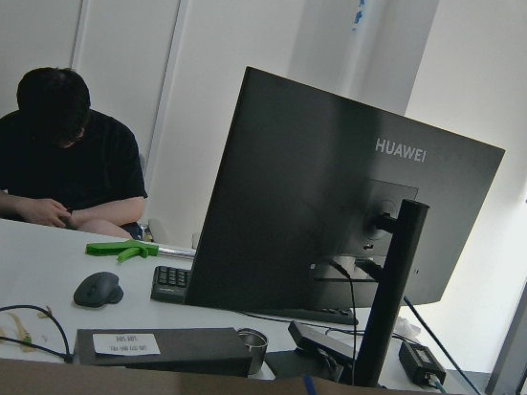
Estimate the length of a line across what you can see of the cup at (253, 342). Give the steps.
Real size: about 6.2 cm
Edge pixels: (250, 328), (260, 366)
Size in pixels = sqrt((260 - 250)^2 + (366 - 328)^2) = 39 px
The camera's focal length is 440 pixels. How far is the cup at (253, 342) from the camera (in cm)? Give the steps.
Depth = focal length * real size / size in pixels = 440 * 6.2 / 39 = 69.9 cm
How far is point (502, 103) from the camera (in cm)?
194.2
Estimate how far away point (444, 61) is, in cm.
180.7
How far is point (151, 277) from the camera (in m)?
0.947
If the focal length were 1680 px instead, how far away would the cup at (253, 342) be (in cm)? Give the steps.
Depth = focal length * real size / size in pixels = 1680 * 6.2 / 39 = 267.1 cm
